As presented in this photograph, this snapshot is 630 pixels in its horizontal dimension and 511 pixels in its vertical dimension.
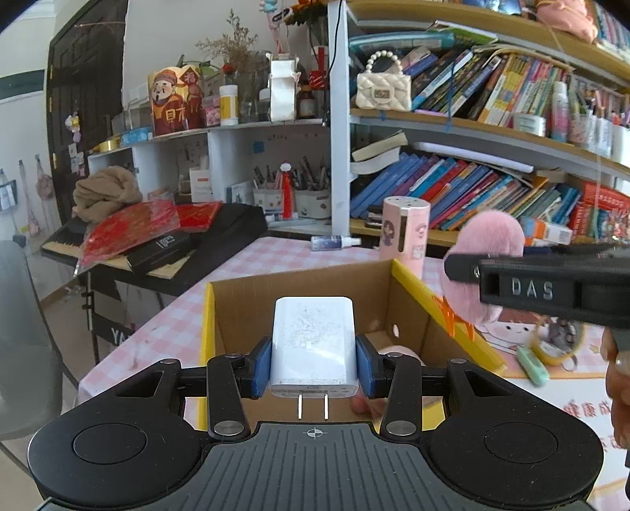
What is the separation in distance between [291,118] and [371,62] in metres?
0.227

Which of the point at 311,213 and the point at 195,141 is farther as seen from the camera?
the point at 195,141

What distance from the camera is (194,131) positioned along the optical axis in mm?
780

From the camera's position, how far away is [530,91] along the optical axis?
0.470m

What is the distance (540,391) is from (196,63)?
1.359m

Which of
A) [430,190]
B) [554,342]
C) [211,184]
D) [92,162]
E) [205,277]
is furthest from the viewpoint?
[92,162]

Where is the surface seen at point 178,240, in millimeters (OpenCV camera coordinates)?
(-314, -70, 615)

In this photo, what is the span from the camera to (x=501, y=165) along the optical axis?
0.582m

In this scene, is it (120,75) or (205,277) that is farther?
(120,75)

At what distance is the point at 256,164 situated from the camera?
1009mm

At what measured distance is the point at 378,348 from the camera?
0.392 metres

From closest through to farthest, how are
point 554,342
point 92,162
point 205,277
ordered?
point 554,342, point 205,277, point 92,162

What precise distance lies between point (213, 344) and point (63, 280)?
263.9cm

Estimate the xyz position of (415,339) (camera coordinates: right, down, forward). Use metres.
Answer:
(0.121, 0.083, 0.341)

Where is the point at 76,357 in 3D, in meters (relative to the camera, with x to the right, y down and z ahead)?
(-1.380, 0.498, 1.219)

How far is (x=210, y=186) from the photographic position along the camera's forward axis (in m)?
0.878

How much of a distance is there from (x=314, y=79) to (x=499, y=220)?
28.15 inches

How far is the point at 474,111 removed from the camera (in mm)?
553

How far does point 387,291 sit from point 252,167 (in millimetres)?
800

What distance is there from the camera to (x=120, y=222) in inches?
30.39

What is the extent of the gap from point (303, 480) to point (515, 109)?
79.4 cm

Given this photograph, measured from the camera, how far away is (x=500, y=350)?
1.213 ft

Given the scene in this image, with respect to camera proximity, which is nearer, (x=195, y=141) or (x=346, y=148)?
(x=346, y=148)
